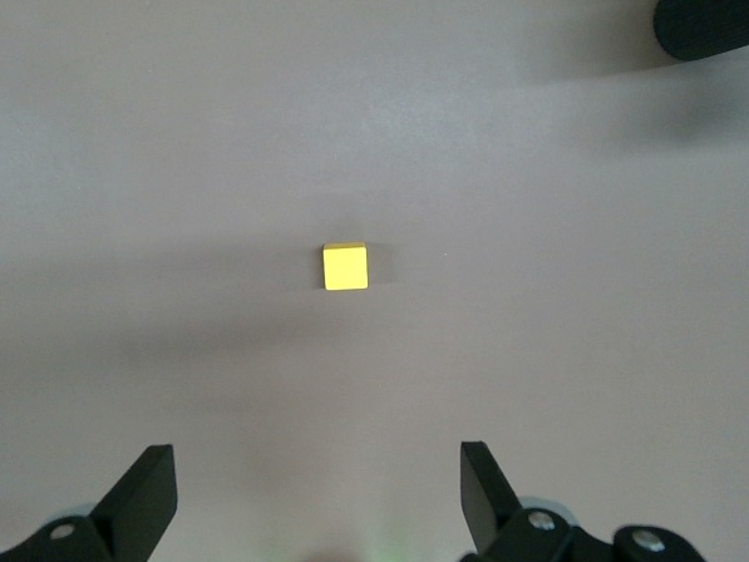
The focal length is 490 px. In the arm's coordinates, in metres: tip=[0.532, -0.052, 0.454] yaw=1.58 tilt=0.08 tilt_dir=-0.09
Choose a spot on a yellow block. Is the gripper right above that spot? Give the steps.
Yellow block: at (343, 260)
Spot straight below the gripper: (340, 260)
Offset right in the picture ≈ 0.003 m
Offset up in the picture ≈ 0.000 m
Picture right, in the arm's axes = (cos(yaw), sin(yaw)) = (cos(1.58), sin(1.58)) = (-0.009, 1.000)
Picture up, in the arm's axes = (-sin(yaw), cos(yaw)) = (-1.000, -0.009)
Move = offset right × picture right + offset up × picture up = 0.003 × (-0.009, 1.000) + 0.000 × (-1.000, -0.009) = (0.000, 0.003) m
New position = tip + move = (0.532, -0.052) + (0.000, 0.003) = (0.532, -0.049) m
Length of the move = √(0.000² + 0.003²) = 0.003 m
Lined up (within 0.02 m)? 0.003 < 0.02, so yes
